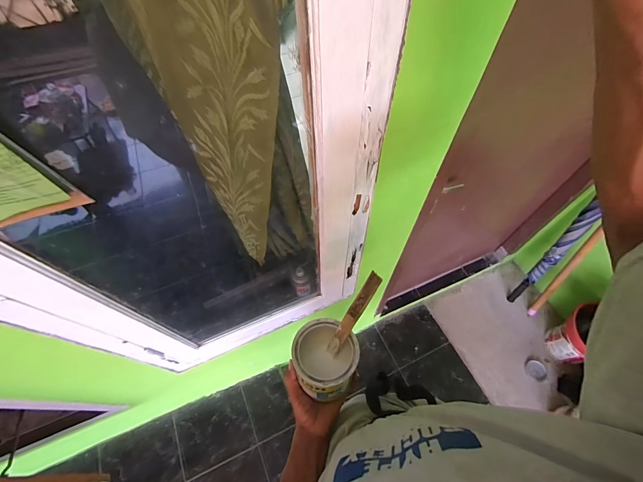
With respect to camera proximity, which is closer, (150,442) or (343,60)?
(343,60)

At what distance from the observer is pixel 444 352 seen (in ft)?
4.884

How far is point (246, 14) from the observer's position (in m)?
0.306

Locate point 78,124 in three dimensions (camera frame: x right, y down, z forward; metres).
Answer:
(-1.531, -0.732, 1.906)

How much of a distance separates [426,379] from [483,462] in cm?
136.2

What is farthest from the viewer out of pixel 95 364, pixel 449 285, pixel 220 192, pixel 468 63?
pixel 449 285

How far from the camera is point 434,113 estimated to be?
47.2cm

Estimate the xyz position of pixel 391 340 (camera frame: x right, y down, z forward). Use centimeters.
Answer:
(34.9, 50.1, 151.4)

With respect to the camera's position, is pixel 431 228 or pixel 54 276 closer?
pixel 54 276

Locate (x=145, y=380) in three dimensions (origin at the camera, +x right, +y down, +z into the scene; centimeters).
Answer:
(-75.1, 59.6, 129.3)

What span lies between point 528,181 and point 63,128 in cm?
260.8

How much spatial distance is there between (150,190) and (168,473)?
167.0cm

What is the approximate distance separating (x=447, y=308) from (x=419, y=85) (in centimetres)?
139.5

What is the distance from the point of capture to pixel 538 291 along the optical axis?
4.938ft

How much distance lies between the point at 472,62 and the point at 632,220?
271mm

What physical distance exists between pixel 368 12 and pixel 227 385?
57.96 inches

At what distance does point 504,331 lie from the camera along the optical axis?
156.8cm

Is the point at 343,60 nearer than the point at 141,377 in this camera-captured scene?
Yes

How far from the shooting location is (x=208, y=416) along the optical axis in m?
1.329

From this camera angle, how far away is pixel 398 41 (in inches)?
12.83

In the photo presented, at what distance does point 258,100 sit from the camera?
399 millimetres

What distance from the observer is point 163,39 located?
0.309m

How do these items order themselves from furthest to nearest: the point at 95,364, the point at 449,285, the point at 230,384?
the point at 449,285
the point at 230,384
the point at 95,364
